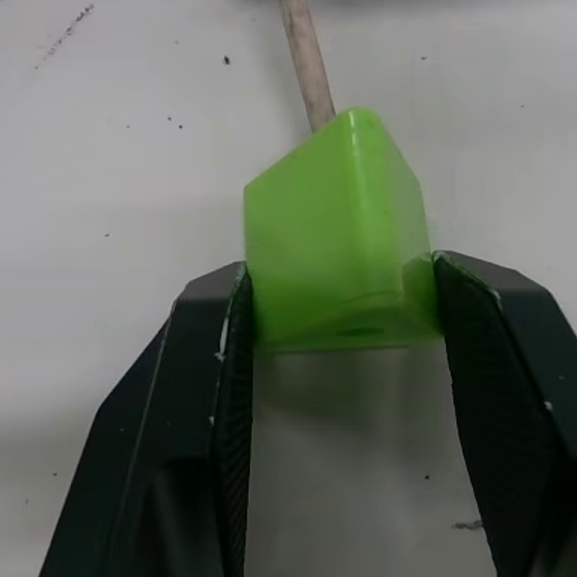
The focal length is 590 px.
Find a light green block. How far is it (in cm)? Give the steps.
Location: (336, 229)
Opposite edges: (323, 129), (349, 347)
Apparent size = sqrt((349 - 323)**2 + (347 - 129)**2) = 220 px
Actual size ~ 3.2 cm
Depth = focal length * actual size / apparent size = 590 * 3.2 / 220 = 8.6 cm
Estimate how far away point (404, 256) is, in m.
0.080
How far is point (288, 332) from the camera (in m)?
0.083
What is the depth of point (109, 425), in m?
0.064
